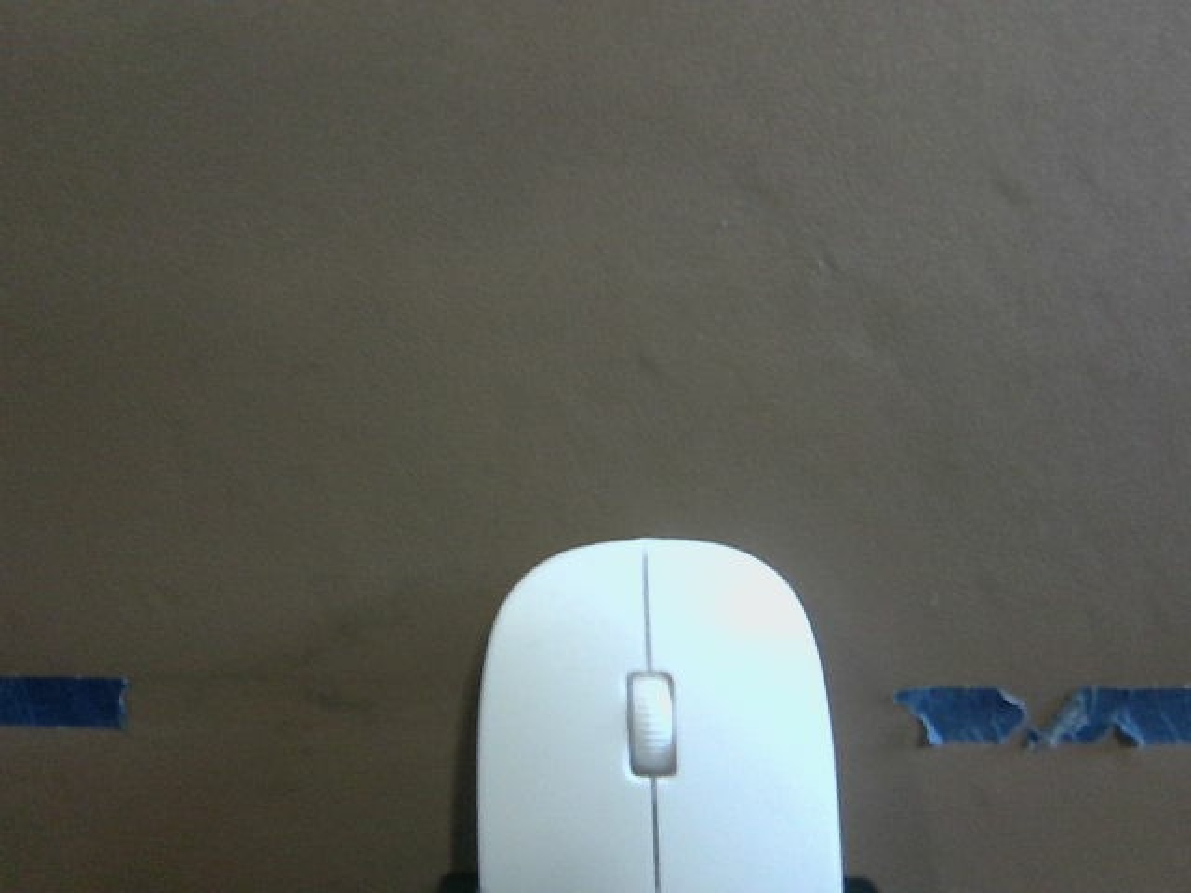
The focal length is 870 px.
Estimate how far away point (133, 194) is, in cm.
15.9
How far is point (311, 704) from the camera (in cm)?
16.1
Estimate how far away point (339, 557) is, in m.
0.160
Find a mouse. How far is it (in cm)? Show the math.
Pixel: (655, 758)
Edge pixels: (479, 715), (829, 715)
Size in the image = 829 - 479 = 350 px
Actual size ≈ 5.6 cm
Depth = focal length × actual size / size in the image = 870 × 5.6 / 350 = 13.9 cm
